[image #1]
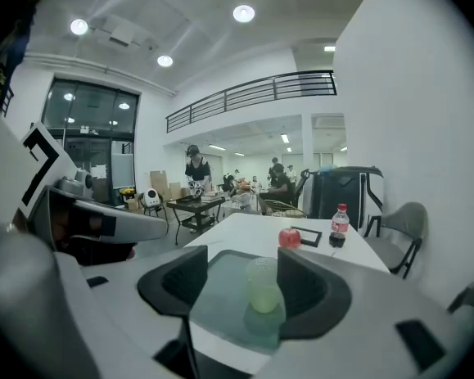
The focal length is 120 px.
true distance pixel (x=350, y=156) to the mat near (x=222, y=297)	2.80 m
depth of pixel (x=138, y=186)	4.18 m
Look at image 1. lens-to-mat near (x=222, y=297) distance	0.22 m
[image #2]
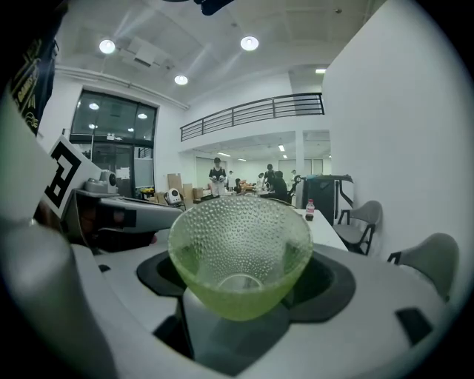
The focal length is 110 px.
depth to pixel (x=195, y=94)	4.18 m
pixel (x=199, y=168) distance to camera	6.75 m
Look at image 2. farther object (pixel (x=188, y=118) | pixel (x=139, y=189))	Pixel (x=188, y=118)
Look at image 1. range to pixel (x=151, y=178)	4.43 m
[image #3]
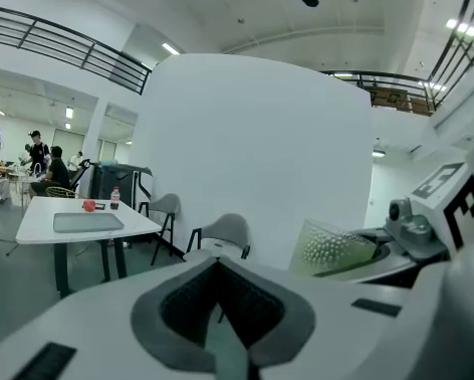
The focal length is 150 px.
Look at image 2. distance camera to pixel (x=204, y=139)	4.37 m
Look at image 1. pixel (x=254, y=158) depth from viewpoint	6.82 m
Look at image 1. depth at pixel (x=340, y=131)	2.98 m
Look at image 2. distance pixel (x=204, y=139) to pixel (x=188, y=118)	2.06 m
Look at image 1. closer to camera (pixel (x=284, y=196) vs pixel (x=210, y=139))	Pixel (x=284, y=196)
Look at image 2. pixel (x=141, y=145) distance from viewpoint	3.89 m
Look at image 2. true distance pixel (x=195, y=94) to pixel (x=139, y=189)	5.05 m
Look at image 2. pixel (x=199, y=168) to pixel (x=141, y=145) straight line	3.45 m
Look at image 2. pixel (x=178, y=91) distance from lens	3.78 m
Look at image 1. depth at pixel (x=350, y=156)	1.78 m
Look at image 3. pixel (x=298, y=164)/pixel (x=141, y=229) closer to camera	Pixel (x=141, y=229)
